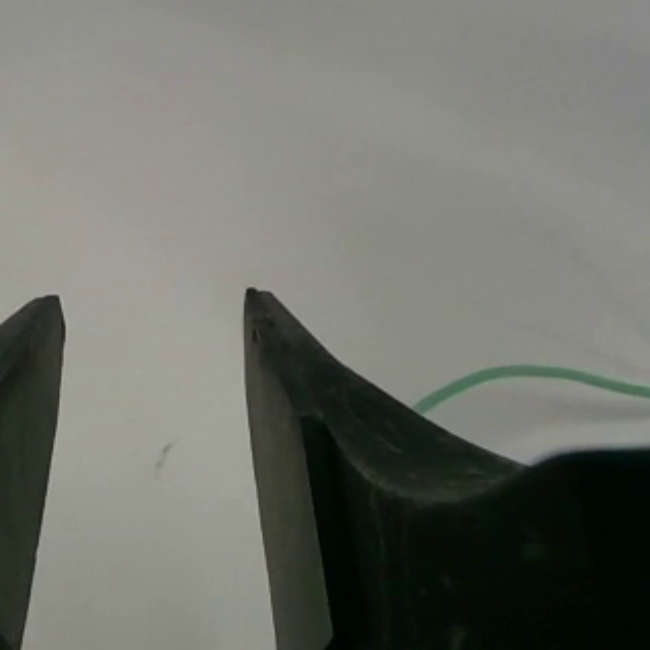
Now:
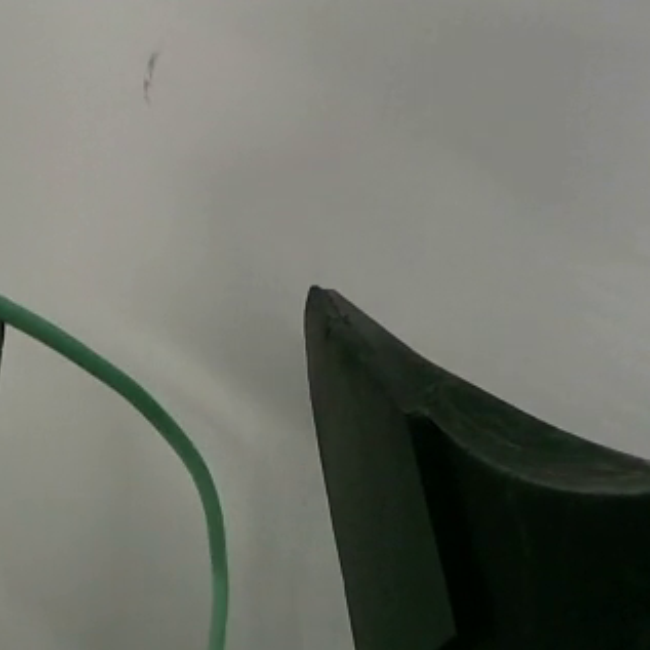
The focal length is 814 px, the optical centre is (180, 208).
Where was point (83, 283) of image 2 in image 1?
[75, 598]
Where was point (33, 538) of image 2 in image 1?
out of view
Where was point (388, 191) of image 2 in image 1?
hidden
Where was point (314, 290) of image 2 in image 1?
on the gripper
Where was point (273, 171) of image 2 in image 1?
[232, 560]
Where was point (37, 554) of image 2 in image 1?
out of view
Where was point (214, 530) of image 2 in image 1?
out of view
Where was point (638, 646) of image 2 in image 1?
on the gripper
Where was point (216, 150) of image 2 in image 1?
[196, 530]
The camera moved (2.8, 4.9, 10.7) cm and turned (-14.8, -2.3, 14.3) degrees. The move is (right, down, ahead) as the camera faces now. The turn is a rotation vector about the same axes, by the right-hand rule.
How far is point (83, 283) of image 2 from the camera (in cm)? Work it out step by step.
Same point in image 1: (75, 598)
Lens distortion: small
Without the rotation = (75, 598) rotated by (14.8, 2.3, -14.3) degrees = (181, 373)
Disparity in x = 181 - 83 = 98 px
Pixels from centre = 181 - 180 = 1 px
Depth = (focal length * move right - pixels from centre * move ahead) / disparity = (814 * 2.8 - 1 * 10.7) / 98 = (2279.2 - 10.7) / 98 = 2268.5 / 98 = 23.1 cm
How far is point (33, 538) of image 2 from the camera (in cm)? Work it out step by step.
Same point in image 1: out of view, so can't triangulate
Estimated depth: about 23.2 cm
